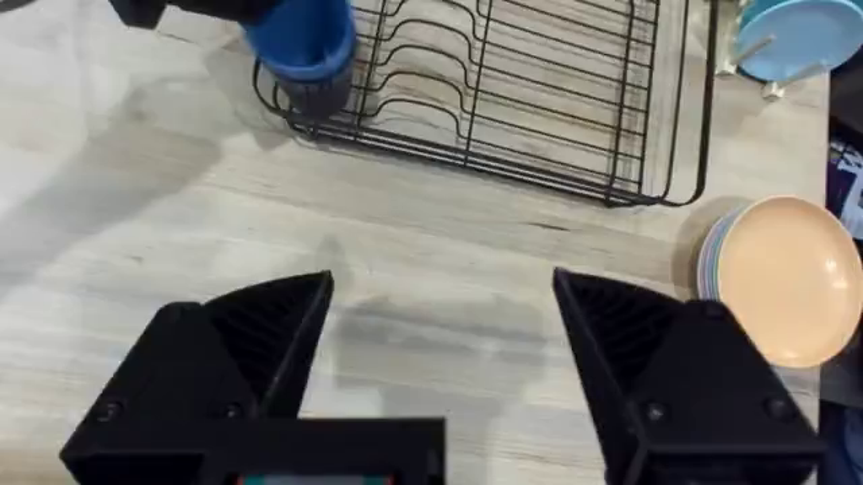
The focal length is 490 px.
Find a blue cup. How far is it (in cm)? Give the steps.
Pixel: (301, 38)
Opposite edges: (277, 77), (355, 28)
Size in pixels = sqrt((355 - 277)^2 + (77 - 28)^2) = 92 px
Actual size: about 6.7 cm
Distance from the camera = focal length * actual size / size in pixels = 490 * 6.7 / 92 = 35.7 cm
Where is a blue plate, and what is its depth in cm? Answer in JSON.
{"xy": [813, 26], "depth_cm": 51.1}
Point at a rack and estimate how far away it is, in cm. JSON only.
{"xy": [546, 93], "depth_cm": 53.5}
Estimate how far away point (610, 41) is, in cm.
56.0
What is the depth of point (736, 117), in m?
0.583
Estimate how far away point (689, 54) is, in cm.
58.1
